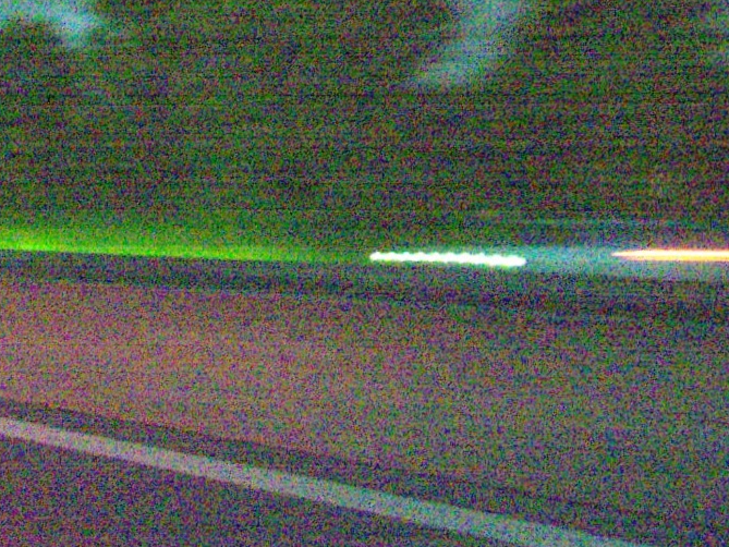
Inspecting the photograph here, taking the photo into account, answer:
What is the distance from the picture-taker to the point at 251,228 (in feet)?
111

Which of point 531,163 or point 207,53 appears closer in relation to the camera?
point 531,163

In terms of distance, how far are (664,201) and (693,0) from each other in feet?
16.0

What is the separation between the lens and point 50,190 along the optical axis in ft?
128

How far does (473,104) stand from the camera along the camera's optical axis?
31139 mm

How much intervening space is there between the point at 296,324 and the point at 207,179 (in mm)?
29801

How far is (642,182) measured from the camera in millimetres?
29402

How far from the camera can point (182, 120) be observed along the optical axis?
35.2 meters

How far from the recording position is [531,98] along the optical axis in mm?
30346

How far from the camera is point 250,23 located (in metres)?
33.6

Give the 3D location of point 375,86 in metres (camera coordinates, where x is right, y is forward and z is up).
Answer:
(0.28, 32.41, 5.29)

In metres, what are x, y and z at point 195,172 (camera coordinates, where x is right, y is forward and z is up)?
(-5.44, 35.61, 3.17)

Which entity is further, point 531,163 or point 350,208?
point 350,208

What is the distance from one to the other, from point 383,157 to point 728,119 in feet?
28.9

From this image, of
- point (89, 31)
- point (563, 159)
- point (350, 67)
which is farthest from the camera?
point (89, 31)

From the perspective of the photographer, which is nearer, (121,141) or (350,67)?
(350,67)

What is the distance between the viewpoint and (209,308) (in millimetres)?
6534

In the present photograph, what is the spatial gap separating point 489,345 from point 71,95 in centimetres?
3675

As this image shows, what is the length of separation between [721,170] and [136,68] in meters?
17.0

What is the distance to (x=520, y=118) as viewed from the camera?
33.6 m

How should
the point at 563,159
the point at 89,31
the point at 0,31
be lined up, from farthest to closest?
the point at 0,31, the point at 89,31, the point at 563,159

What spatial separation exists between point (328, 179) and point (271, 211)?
2.26 meters

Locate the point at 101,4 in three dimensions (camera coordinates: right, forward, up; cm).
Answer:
(-881, 3600, 894)
